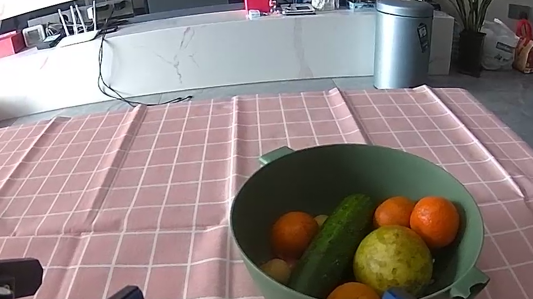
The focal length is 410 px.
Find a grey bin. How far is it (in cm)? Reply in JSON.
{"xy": [403, 28], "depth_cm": 151.7}
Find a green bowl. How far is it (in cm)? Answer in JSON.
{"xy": [308, 179], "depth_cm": 38.9}
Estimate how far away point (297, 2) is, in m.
1.869
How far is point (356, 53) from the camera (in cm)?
181.4
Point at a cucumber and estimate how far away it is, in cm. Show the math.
Position in the image: (324, 266)
Edges: (317, 234), (353, 257)
Apparent span = √((353 - 317)² + (257 - 234)²) = 43 px
Real span ≈ 3.5 cm
Distance from the camera = focal length · real span / apparent span = 410 · 3.5 / 43 = 33.4 cm
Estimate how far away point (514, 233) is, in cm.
38.3
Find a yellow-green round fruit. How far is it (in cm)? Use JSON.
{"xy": [394, 256], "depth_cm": 29.6}
